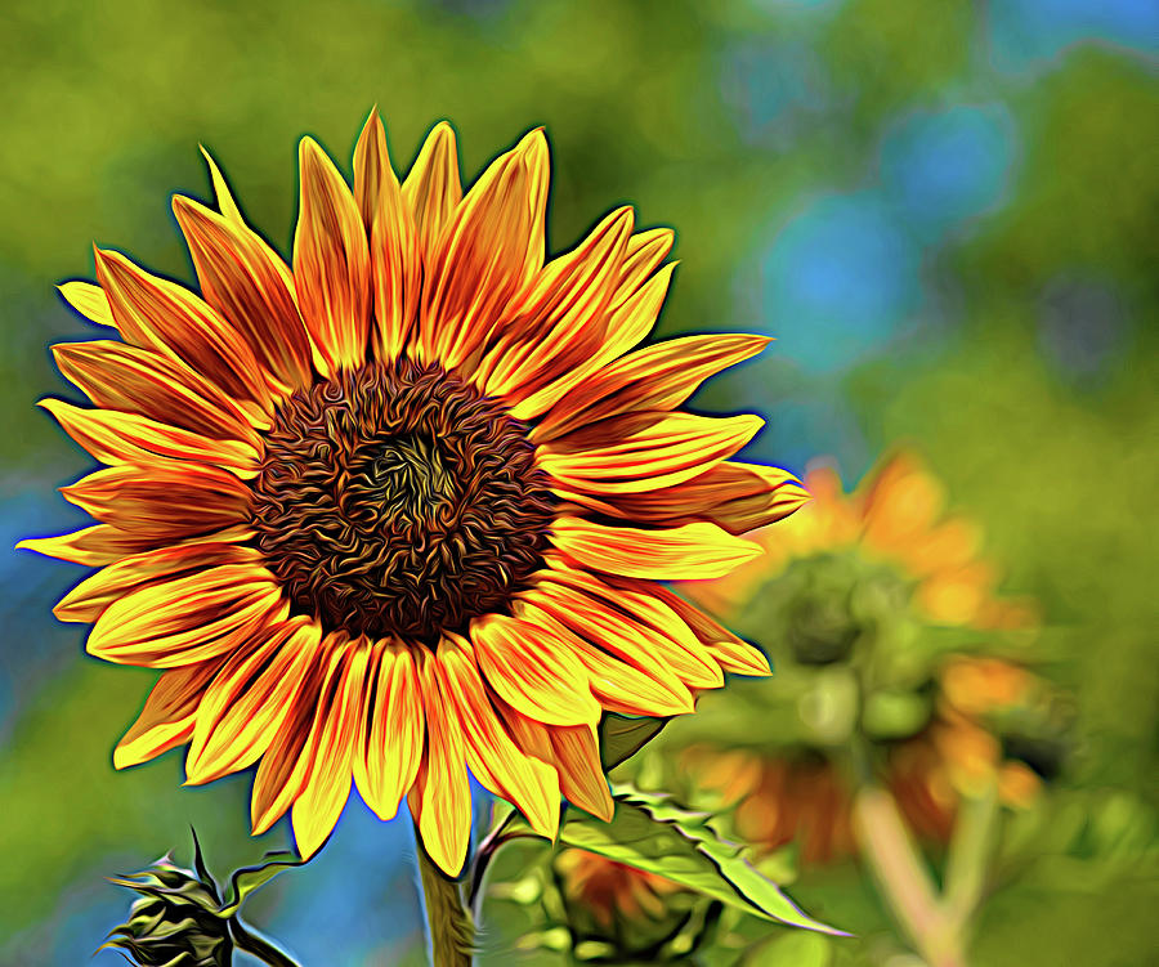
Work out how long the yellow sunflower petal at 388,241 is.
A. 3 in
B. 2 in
B. 2 in
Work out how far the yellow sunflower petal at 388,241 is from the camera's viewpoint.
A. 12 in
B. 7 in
A. 12 in
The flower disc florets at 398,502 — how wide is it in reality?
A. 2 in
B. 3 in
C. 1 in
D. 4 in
A. 2 in
